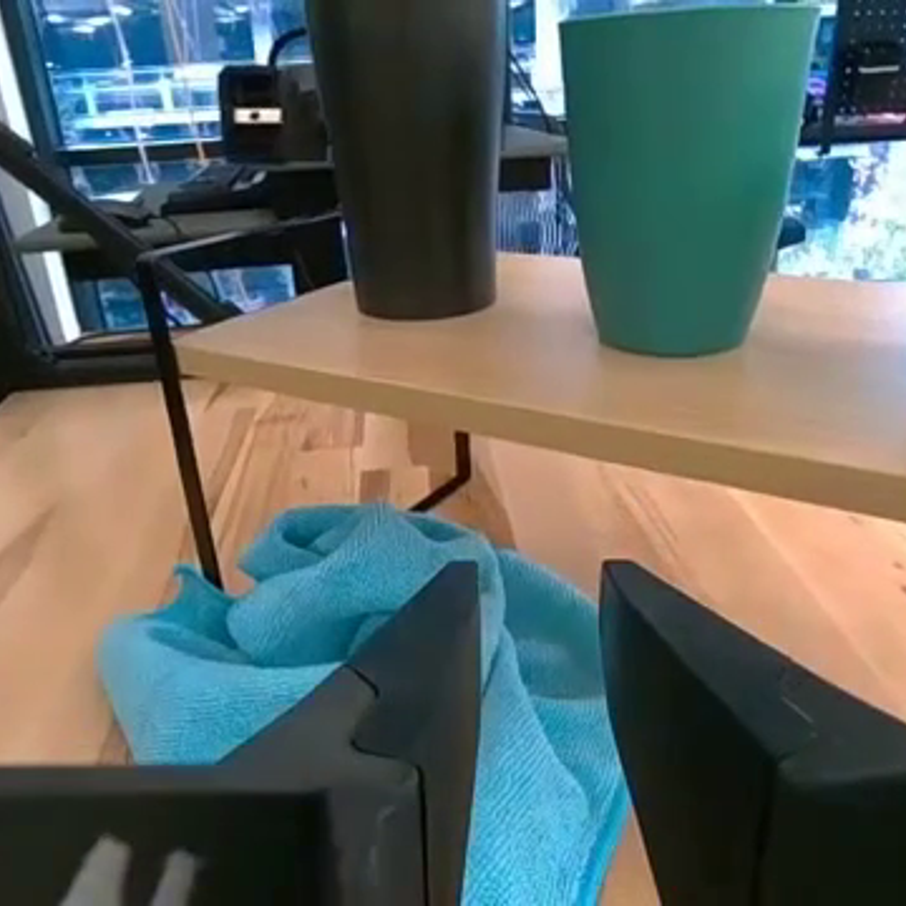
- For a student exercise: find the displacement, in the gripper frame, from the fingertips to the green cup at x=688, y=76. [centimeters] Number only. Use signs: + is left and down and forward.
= [-5.0, -7.5, 15.6]
